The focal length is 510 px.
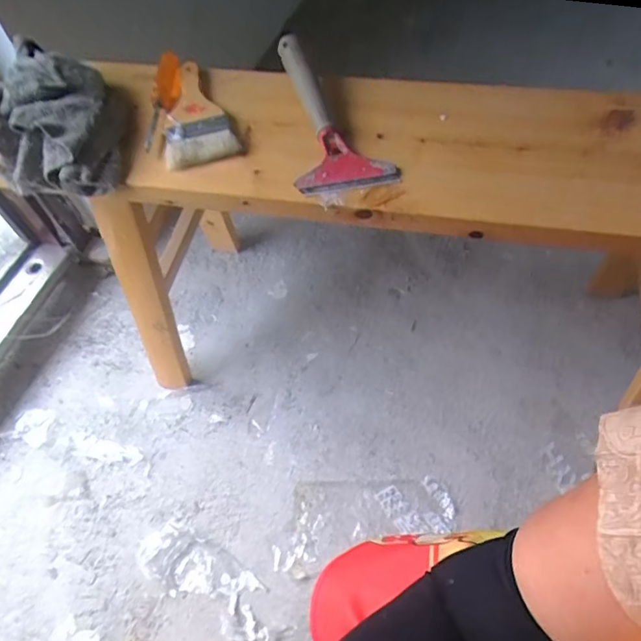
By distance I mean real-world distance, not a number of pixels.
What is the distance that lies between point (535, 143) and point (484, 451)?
18.11 inches

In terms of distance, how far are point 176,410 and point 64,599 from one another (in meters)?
0.299

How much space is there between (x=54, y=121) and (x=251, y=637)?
0.649m

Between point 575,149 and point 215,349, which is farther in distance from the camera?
point 215,349

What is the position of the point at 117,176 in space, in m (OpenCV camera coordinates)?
(-0.208, -0.148, 0.523)

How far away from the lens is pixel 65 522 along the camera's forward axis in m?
0.759

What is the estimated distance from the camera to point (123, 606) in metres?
0.697

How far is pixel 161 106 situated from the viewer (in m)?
0.585

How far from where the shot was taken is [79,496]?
2.553ft

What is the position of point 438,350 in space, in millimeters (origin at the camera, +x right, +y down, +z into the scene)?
(204, 51, 882)

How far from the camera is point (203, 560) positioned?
2.371 feet

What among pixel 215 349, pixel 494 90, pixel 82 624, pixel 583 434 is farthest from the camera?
pixel 215 349

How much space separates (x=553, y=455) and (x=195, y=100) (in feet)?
2.260

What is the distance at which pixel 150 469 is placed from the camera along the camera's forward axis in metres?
0.798

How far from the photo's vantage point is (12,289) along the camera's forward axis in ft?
2.957

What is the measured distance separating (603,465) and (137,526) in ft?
2.263

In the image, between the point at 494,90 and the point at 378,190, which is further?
the point at 494,90

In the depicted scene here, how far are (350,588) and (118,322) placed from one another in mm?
659

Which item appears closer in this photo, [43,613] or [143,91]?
[143,91]

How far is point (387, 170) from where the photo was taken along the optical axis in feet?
1.663

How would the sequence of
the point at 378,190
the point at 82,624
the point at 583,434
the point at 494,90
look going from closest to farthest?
the point at 378,190 → the point at 494,90 → the point at 82,624 → the point at 583,434

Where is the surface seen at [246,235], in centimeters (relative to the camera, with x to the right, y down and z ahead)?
(-14.5, -16.8, 100.3)

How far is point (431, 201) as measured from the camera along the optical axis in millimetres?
493
